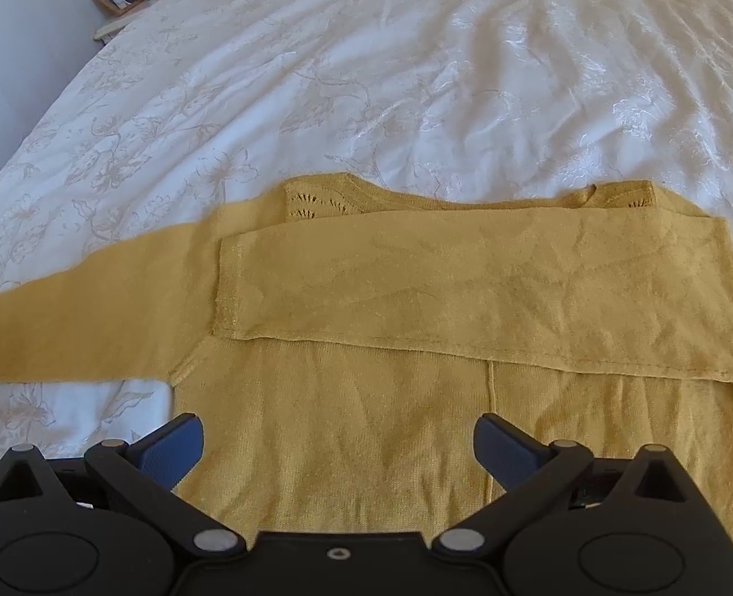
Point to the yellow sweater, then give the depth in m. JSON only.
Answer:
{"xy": [448, 313], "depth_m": 0.252}

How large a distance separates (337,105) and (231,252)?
0.598 feet

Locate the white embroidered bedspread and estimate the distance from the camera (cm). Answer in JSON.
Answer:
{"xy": [392, 84], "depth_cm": 37.9}

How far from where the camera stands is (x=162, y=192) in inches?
14.04

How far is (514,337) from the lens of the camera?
237 mm

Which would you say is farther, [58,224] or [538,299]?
[58,224]

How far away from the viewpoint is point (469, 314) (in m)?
0.25

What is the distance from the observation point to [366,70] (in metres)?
0.40

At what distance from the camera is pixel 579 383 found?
219mm

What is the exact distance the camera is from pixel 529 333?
9.29 inches

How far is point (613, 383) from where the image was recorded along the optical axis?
0.21 meters

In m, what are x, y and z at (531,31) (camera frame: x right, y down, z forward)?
(0.210, -0.334, 0.413)

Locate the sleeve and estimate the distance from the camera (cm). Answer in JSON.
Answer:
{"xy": [74, 323], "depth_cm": 29.7}

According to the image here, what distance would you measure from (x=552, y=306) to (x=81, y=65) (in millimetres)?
1759

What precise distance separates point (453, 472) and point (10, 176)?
0.68 metres

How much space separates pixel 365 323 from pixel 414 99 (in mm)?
233

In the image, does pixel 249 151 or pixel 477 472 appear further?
pixel 249 151

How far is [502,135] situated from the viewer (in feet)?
1.05

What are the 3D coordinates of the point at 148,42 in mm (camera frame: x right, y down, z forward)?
(-381, -469, 572)

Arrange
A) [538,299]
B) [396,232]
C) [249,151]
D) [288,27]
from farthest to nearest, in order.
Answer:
1. [288,27]
2. [249,151]
3. [396,232]
4. [538,299]
